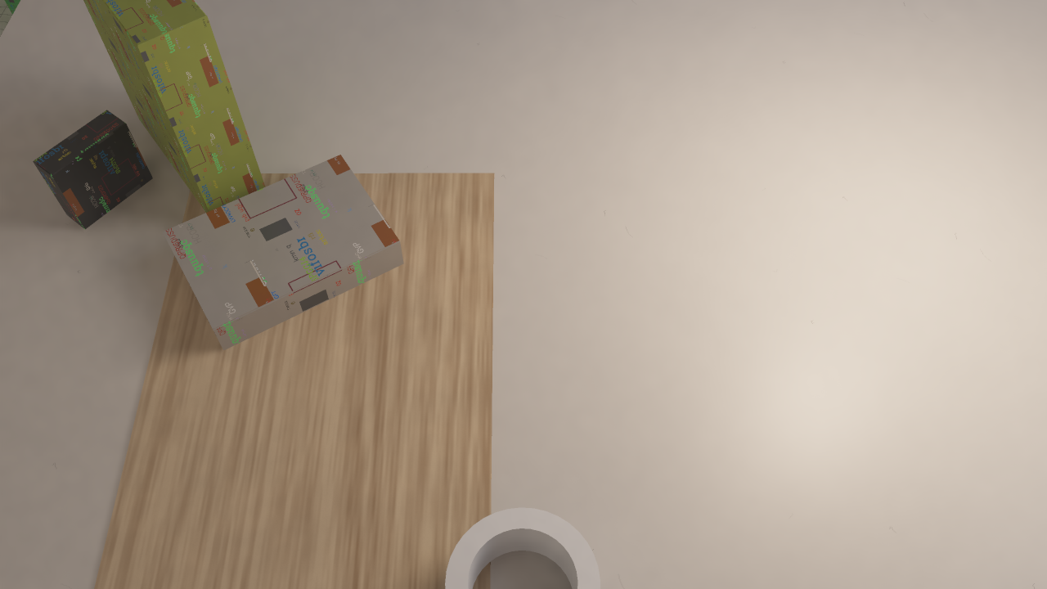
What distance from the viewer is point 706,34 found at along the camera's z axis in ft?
3.38

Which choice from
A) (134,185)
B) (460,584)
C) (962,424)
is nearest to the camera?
(460,584)

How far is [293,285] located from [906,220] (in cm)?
56.9

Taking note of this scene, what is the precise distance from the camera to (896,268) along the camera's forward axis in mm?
859

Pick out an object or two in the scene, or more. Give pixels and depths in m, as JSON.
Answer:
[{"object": "book", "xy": [283, 249], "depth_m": 0.820}]

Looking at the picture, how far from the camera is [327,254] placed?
81.8cm

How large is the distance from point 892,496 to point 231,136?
0.62m

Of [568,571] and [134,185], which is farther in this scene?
[134,185]

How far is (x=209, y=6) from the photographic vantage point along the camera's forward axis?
1.05 metres

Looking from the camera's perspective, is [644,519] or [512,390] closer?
[644,519]

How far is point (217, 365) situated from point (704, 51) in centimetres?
59.8

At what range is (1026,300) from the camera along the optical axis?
2.758 ft

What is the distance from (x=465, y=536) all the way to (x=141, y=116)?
0.54 metres

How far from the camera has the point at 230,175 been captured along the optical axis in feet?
2.78

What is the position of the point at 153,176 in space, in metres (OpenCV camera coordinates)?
(-0.359, -0.115, 0.912)

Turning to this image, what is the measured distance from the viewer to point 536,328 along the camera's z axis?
0.82 meters

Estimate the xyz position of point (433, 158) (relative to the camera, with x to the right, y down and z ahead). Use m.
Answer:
(-0.088, -0.134, 0.928)

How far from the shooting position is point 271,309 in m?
0.80
